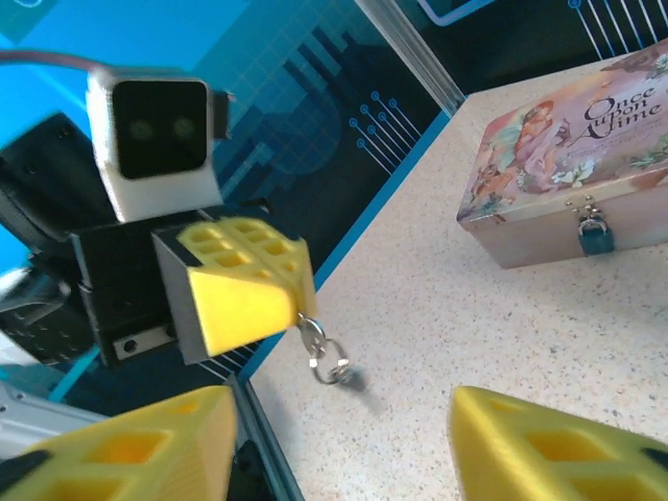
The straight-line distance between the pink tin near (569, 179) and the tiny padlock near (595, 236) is 0.056 m.
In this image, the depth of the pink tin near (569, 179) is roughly 0.357 m.
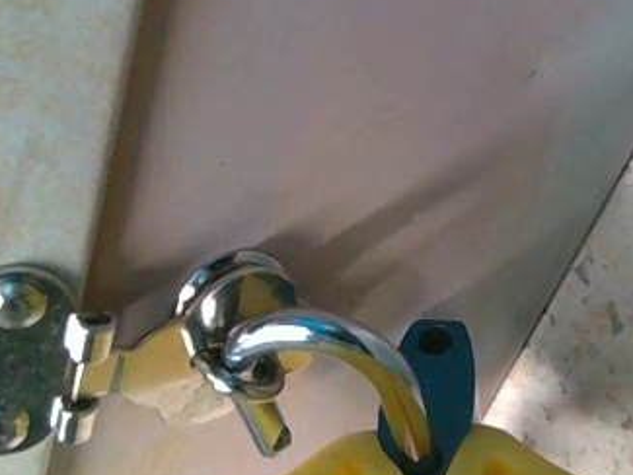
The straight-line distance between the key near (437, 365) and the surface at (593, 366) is 0.033 m.
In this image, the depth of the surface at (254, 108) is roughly 0.070 m.
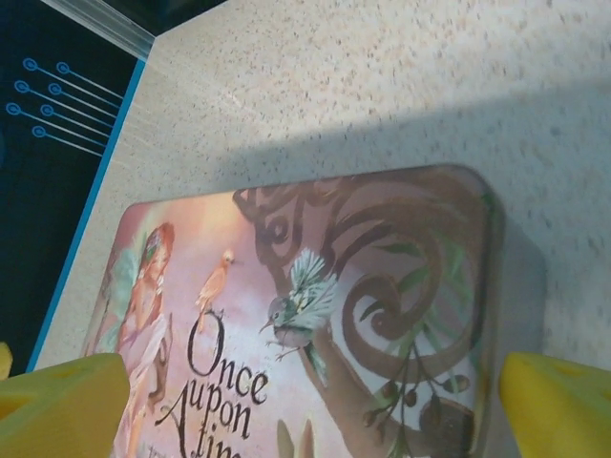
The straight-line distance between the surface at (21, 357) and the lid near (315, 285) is 0.725 m.
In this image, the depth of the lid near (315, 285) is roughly 0.129 m.
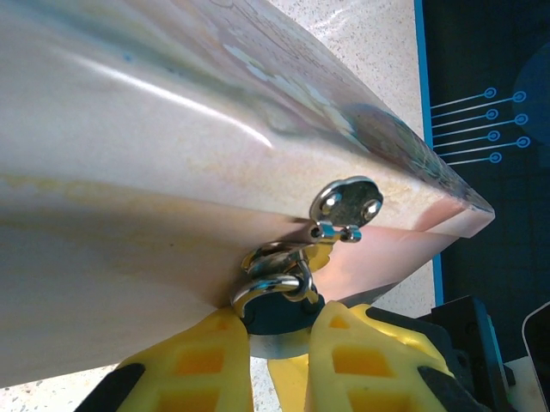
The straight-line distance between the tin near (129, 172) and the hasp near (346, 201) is 0.041 m.
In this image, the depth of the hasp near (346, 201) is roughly 0.067 m.
